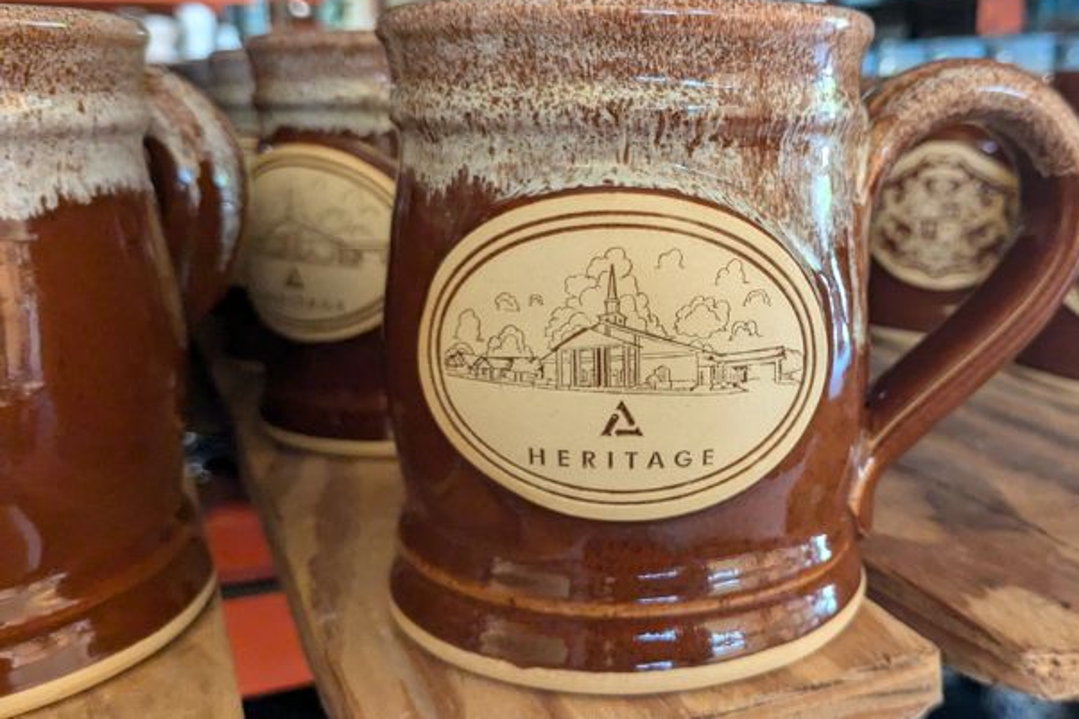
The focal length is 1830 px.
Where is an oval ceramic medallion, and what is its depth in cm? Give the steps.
Pixel: (622, 354)
Edge pixels: (422, 343), (827, 364)
Span in the image = √((827 - 422)² + (364 - 343)²) = 406 px
Physical span ≈ 7.4 cm
Distance from the camera = focal length · physical span / span in the image = 1830 · 7.4 / 406 = 33.4 cm
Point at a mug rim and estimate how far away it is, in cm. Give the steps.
Pixel: (621, 4)
Edge pixels: (388, 11), (871, 22)
Span in the image = √((871 - 388)² + (22 - 11)²) = 483 px
Physical span ≈ 8.7 cm
Distance from the camera = focal length · physical span / span in the image = 1830 · 8.7 / 483 = 33.0 cm
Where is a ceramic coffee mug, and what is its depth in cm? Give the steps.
Pixel: (665, 323)
Edge pixels: (531, 684), (789, 6)
Span in the image = √((789 - 531)² + (684 - 6)²) = 725 px
Physical span ≈ 13.4 cm
Distance from the camera = focal length · physical span / span in the image = 1830 · 13.4 / 725 = 33.8 cm
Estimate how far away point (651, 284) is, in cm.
32.7
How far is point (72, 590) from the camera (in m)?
0.35
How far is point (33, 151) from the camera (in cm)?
33.7
